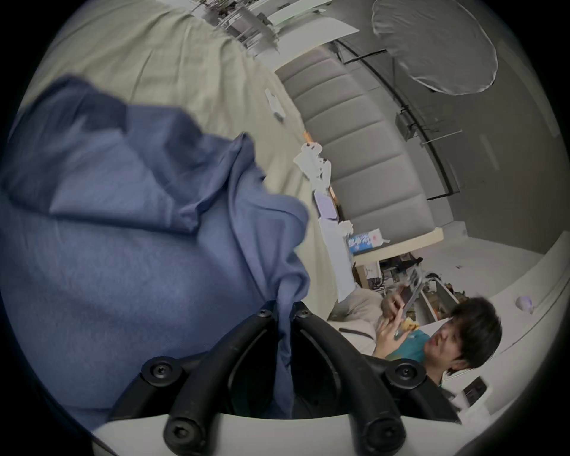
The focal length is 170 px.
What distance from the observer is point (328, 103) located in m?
0.580

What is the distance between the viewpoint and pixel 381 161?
529 mm

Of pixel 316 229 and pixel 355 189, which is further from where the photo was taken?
pixel 355 189

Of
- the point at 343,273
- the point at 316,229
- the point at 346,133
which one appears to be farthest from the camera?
the point at 346,133

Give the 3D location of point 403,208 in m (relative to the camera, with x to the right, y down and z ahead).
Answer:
(0.428, -0.073, 0.516)

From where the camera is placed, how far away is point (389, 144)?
0.504m

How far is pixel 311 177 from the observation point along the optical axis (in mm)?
427

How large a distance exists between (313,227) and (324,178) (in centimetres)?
26.6

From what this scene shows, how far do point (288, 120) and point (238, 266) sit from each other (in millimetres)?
470

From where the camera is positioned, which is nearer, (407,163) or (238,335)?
(238,335)

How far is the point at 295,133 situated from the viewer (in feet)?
1.476

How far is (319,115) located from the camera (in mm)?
608

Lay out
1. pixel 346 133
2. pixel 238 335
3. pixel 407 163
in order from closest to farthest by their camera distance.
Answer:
pixel 238 335 → pixel 407 163 → pixel 346 133

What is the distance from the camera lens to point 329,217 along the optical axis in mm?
437

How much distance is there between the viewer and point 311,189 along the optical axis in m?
0.399

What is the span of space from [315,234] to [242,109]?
10.77 inches

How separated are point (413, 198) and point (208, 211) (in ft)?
2.125

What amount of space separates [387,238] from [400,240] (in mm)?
53

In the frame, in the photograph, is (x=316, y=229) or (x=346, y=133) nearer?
(x=316, y=229)

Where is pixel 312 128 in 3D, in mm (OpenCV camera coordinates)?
(117, -426, 631)

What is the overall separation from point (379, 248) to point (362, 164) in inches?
12.48

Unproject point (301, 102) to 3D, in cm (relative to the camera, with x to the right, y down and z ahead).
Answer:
(7.6, -57.8, 63.1)

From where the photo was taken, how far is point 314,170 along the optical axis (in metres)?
0.472
